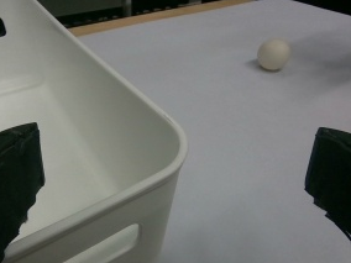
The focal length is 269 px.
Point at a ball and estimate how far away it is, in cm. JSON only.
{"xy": [274, 54], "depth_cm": 33.6}
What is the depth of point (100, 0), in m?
1.128
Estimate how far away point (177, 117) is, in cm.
27.2
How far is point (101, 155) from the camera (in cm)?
20.4
